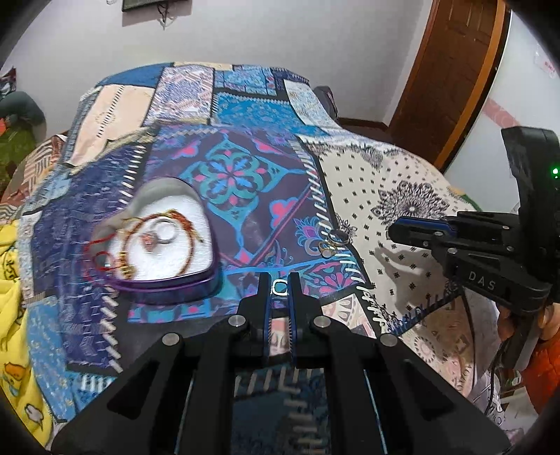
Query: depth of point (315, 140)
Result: 302 millimeters
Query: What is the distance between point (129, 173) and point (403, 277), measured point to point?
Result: 307 millimeters
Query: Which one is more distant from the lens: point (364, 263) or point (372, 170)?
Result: Point (372, 170)
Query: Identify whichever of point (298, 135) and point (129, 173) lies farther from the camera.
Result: Point (298, 135)
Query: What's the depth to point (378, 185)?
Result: 273 millimeters
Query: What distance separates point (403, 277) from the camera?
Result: 188 millimeters
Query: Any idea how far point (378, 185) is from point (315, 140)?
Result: 114 millimeters
